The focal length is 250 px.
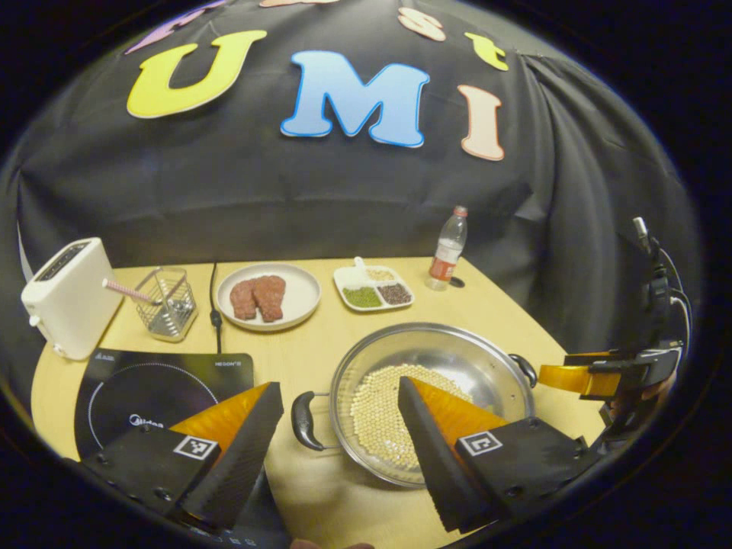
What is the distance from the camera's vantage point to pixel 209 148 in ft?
1.275

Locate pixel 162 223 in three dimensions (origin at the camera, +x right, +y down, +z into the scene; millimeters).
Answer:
(-494, -151, 433)

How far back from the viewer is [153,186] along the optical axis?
1.217 ft

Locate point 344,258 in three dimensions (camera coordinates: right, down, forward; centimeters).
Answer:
(-6.1, -5.0, 68.7)

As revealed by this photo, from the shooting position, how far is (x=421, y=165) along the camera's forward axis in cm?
59.2

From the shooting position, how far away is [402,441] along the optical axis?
23.1cm

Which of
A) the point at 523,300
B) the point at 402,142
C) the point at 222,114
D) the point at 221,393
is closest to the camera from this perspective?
the point at 221,393

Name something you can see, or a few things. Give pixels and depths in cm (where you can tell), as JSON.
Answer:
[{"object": "toaster", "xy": [67, 293]}, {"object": "induction cooktop", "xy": [151, 389], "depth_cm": 18.3}]

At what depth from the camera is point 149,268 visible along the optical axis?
471mm

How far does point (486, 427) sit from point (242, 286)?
0.509 m

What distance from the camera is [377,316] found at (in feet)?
1.593

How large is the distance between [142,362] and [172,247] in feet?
1.309

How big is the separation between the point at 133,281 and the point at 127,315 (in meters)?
0.151

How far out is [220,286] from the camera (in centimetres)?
43.8

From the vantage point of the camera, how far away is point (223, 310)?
38.4 centimetres

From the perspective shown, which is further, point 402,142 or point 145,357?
point 402,142

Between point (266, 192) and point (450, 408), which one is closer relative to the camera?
point (450, 408)

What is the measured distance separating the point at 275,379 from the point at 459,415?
0.299 meters
